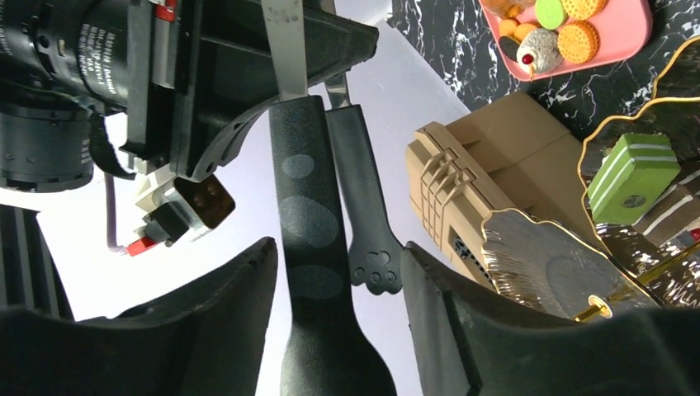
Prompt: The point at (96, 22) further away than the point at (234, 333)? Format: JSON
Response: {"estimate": true}

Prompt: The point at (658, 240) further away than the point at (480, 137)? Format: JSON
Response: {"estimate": false}

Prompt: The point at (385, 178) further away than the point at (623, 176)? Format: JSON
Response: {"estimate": true}

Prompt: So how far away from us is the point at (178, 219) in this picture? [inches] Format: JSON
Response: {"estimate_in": 8.9}

